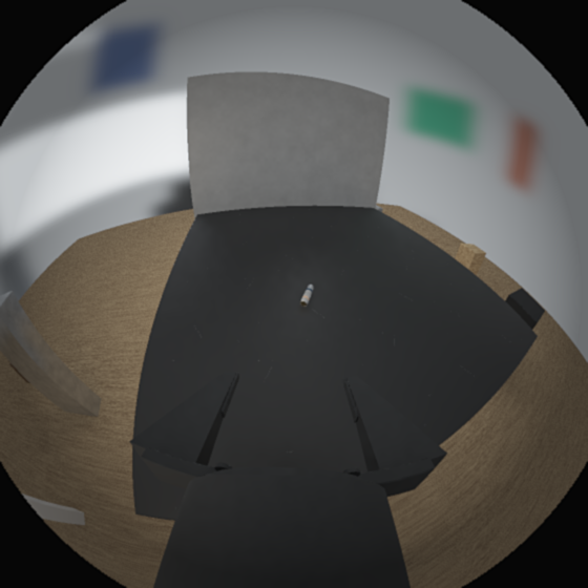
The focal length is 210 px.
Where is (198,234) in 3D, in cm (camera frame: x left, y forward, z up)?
(26.2, 52.3, 16.3)

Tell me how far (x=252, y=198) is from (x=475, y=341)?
77.4cm

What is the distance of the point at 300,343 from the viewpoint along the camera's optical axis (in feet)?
0.834

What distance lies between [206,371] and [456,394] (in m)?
0.306

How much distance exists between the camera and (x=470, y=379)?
7.83 inches

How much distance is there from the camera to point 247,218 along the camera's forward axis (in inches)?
24.56

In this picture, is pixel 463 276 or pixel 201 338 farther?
pixel 463 276

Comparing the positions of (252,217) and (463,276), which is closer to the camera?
(463,276)

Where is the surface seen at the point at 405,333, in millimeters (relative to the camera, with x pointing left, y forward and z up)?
(-161, 270, -57)

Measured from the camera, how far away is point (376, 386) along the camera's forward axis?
0.206 m

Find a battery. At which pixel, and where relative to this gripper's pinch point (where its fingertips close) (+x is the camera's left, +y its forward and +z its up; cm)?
(307, 295), offset (-2.1, 19.9, 4.6)

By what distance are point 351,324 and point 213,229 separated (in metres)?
0.469

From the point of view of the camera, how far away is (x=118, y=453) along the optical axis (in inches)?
24.06

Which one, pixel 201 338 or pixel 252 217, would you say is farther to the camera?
pixel 252 217

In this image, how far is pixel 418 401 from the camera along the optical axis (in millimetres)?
187

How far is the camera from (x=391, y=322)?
0.942ft

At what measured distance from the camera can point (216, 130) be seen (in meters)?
0.517

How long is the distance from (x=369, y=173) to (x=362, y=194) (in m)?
0.099
